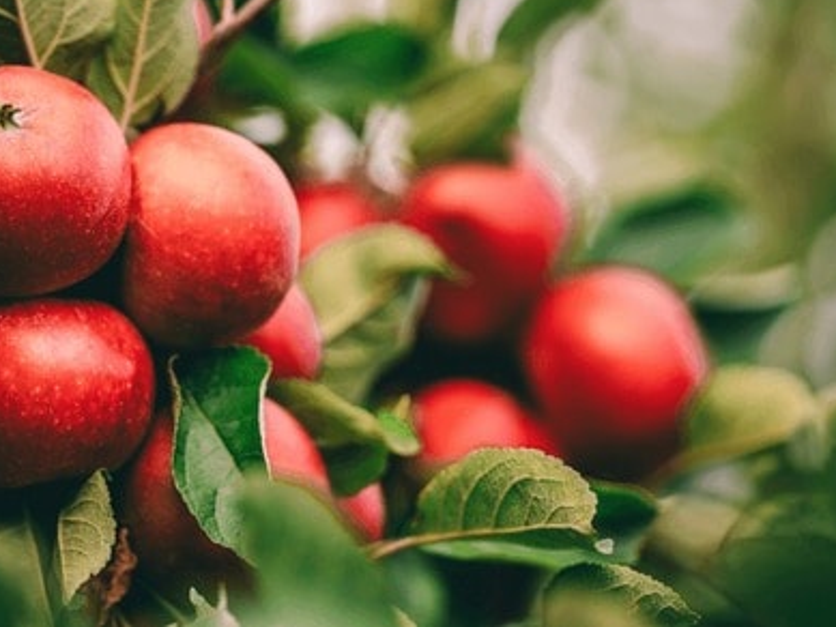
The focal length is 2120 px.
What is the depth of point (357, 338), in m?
0.809
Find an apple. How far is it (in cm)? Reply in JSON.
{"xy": [37, 389], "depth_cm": 62.6}
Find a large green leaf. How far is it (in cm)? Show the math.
Location: (508, 509)
Opposite edges: (415, 507), (594, 512)
Span in the image = sqrt((594 - 415)^2 + (512 - 507)^2) = 179 px
Physical span: about 5.6 cm
Distance = focal length * physical span / span in the image = 2120 * 5.6 / 179 = 66.3 cm
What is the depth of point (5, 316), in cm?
63.8
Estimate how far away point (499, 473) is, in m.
0.664
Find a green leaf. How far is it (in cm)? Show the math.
Location: (218, 432)
Opposite edges: (213, 540), (220, 348)
Span in the image = sqrt((220 - 213)^2 + (540 - 348)^2) = 192 px
Physical span: about 5.8 cm
Distance = focal length * physical span / span in the image = 2120 * 5.8 / 192 = 64.0 cm
